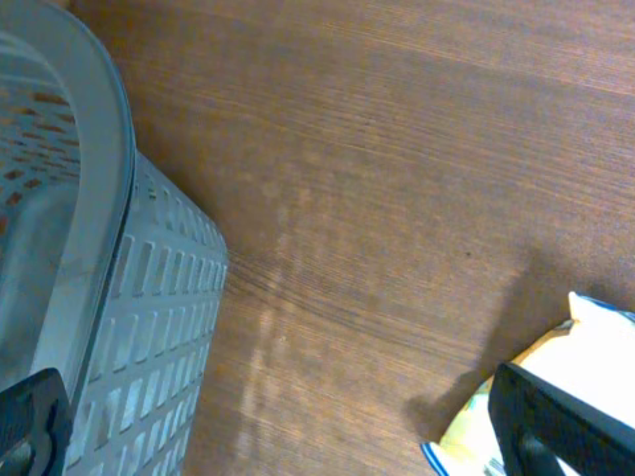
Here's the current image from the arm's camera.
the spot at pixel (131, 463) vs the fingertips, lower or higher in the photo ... lower
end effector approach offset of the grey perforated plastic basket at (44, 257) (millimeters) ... 311
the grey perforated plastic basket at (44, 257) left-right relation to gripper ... left
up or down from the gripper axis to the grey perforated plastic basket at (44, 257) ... down
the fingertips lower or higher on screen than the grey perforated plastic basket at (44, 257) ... lower
